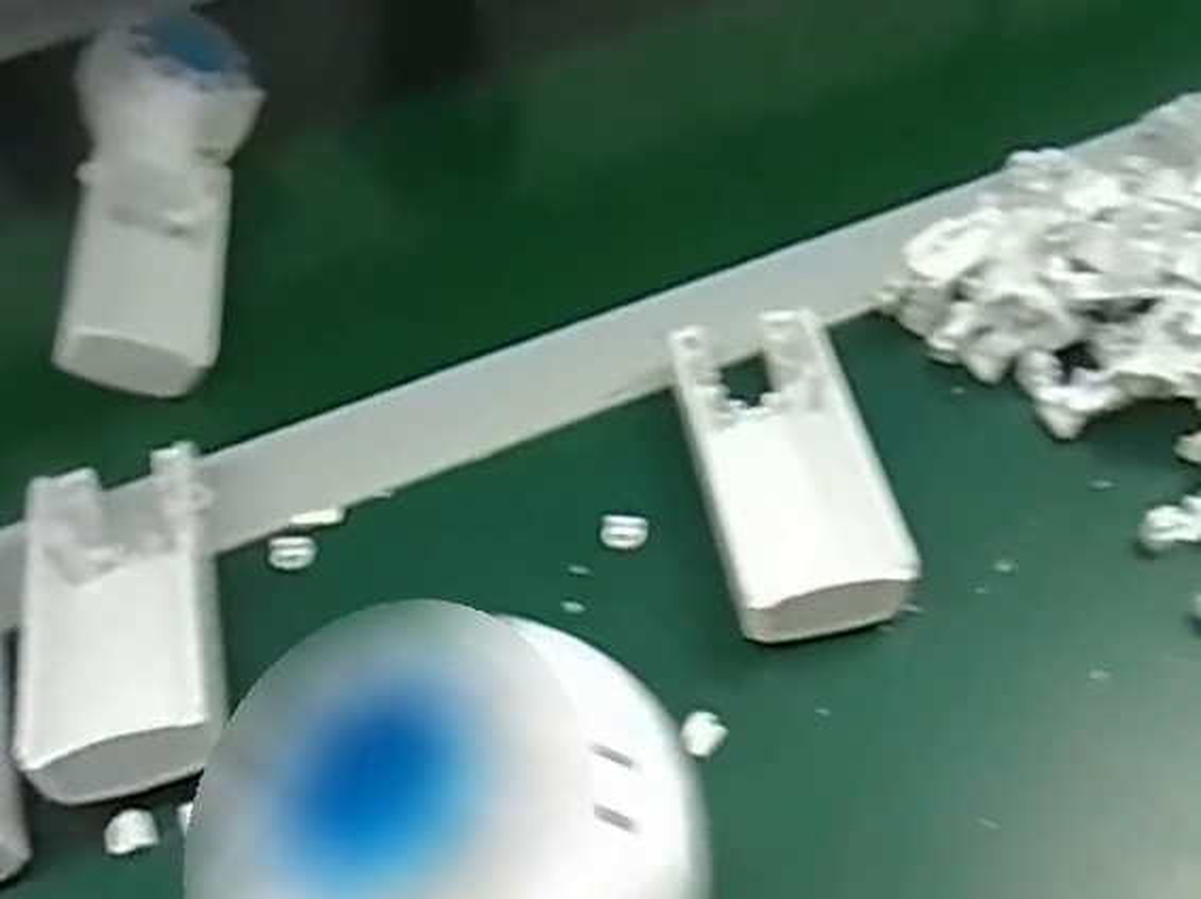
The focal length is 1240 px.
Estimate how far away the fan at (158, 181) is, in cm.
45.8
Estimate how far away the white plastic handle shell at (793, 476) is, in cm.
36.5
